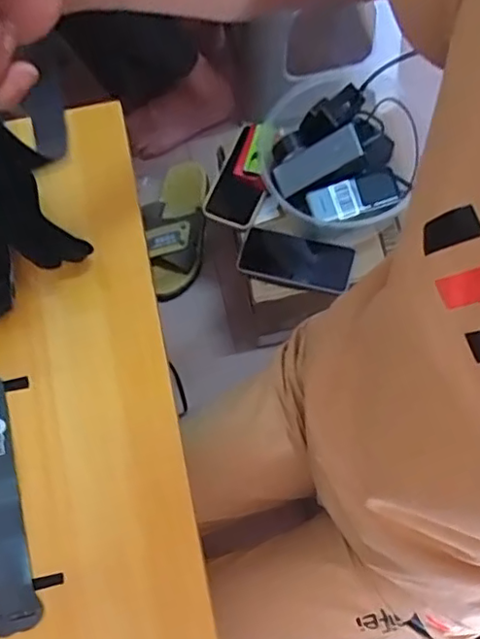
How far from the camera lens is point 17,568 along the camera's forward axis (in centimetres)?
39.1

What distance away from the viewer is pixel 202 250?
1.054 metres

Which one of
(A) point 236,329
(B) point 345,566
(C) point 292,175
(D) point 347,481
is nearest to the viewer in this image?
(D) point 347,481

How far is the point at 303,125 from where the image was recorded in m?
0.872

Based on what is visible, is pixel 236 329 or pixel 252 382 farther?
pixel 236 329

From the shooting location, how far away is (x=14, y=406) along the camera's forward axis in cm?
45.2

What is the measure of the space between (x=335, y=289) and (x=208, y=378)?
0.261m

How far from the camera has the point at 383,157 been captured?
2.919 feet

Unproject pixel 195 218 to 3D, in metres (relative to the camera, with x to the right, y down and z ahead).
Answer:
(-0.076, -0.159, 1.053)

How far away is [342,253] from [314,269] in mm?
50

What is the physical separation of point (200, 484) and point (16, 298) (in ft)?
0.733

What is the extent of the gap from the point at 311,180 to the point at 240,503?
49.3cm

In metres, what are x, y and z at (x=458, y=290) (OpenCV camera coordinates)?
(0.102, -0.011, 0.270)

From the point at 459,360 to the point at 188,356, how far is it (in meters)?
0.727

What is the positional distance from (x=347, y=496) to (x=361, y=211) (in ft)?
1.718

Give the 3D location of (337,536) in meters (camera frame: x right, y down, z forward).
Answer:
(0.091, 0.202, 0.487)

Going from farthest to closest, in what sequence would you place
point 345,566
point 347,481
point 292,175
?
point 292,175, point 345,566, point 347,481

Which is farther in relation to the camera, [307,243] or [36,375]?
[307,243]

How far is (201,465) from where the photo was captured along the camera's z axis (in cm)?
50.7

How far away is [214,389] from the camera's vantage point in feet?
3.052

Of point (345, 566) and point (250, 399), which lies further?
point (250, 399)

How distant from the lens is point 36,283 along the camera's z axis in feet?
1.614

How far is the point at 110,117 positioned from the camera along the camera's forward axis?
0.570m
